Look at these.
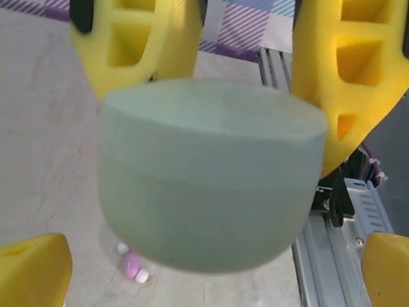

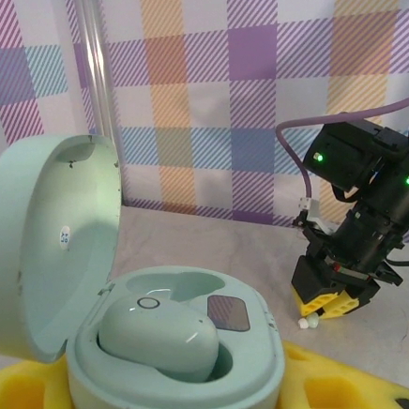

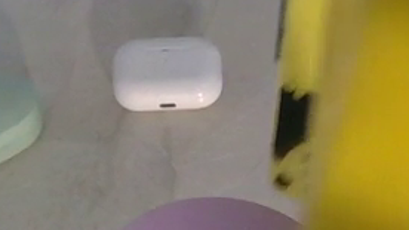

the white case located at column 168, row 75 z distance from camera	30.6 centimetres
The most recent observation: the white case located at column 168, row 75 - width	5.7 centimetres
